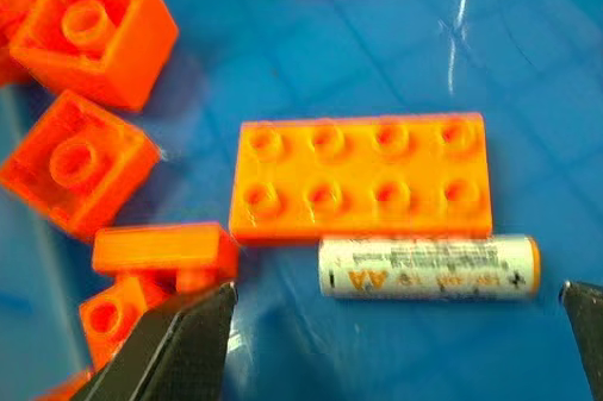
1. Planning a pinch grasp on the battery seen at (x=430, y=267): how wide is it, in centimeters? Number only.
1.4
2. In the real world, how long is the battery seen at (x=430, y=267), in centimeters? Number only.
5.0
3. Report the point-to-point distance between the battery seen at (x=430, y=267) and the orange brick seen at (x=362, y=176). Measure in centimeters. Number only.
2.9
